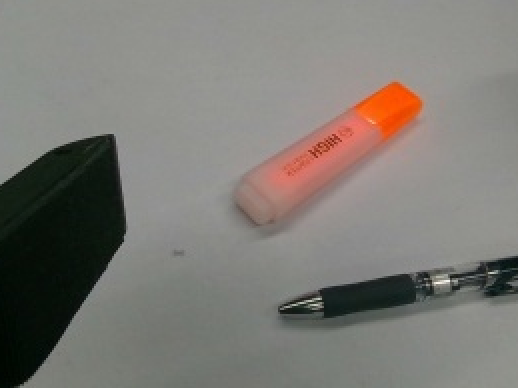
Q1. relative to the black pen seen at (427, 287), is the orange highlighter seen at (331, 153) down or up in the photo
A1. Up

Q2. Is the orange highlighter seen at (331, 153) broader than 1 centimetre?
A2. Yes

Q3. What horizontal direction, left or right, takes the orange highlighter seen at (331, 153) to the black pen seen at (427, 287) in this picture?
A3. Right

